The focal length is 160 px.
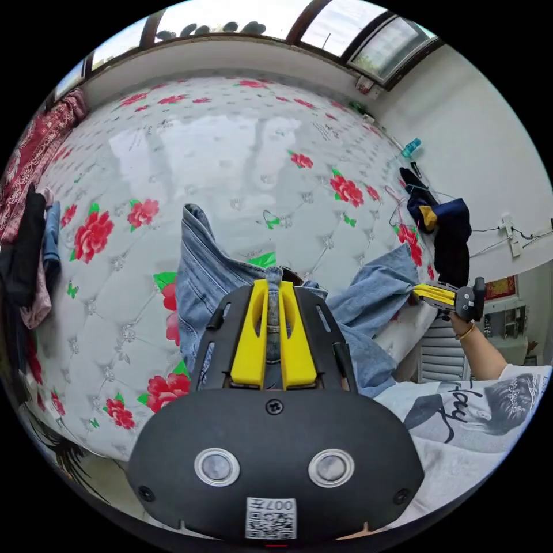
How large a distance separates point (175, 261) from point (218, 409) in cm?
31.1

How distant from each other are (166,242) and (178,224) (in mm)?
48

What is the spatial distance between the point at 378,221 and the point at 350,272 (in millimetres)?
279

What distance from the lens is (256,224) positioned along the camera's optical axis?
348 mm

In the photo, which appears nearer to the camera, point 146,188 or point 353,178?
point 146,188

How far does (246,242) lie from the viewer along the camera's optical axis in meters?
0.333

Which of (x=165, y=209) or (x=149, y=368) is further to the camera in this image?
(x=165, y=209)

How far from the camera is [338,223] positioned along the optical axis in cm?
42.8

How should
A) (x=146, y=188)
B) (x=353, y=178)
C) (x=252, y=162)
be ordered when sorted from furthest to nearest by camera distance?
(x=353, y=178) → (x=252, y=162) → (x=146, y=188)

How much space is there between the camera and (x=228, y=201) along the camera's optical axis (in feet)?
1.119

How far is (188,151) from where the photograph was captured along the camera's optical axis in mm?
336

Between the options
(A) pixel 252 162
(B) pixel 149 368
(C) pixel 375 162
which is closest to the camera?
(B) pixel 149 368

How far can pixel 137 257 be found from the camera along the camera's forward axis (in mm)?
256

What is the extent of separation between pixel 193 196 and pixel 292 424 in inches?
16.62

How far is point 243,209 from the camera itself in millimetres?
348

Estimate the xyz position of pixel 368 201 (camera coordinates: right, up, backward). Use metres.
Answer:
(0.337, 0.295, -0.514)

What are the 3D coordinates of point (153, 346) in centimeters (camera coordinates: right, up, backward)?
(-23.7, -12.4, -23.5)

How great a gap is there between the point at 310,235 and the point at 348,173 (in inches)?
15.42

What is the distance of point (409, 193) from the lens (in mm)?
677

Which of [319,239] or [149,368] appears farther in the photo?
[319,239]

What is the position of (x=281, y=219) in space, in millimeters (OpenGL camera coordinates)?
(5, 144, -371)

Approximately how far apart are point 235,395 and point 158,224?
0.375 m

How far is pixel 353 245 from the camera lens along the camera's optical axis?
428 mm
